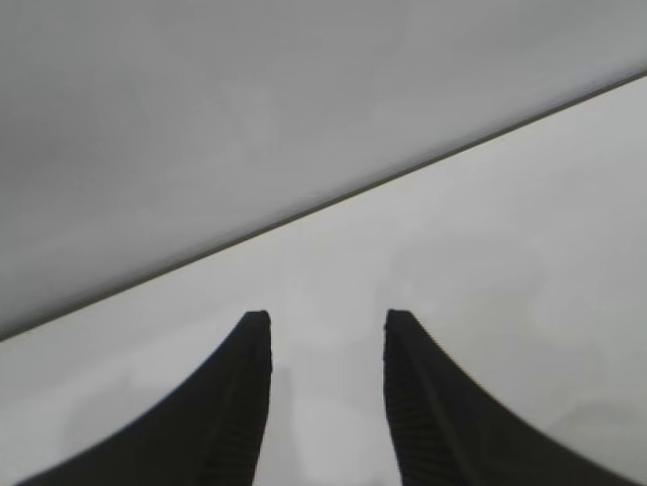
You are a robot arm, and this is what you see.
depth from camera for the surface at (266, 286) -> 0.311 m
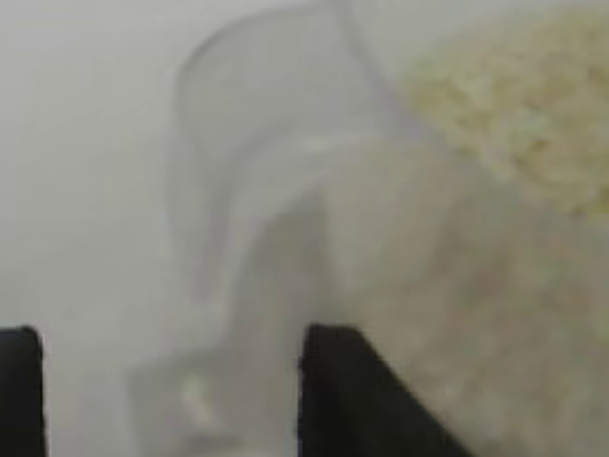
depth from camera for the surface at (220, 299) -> 0.185 m
